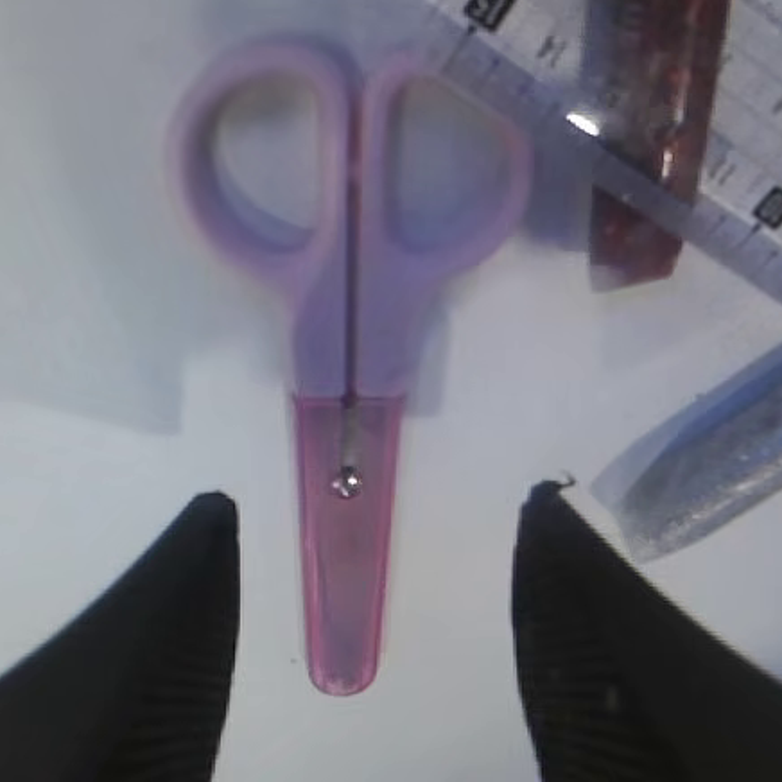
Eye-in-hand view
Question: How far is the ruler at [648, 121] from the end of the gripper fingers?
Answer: 2.7 inches

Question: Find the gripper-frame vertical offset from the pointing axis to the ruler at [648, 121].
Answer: up: 2.2 inches

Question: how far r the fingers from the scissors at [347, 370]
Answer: 1.3 inches

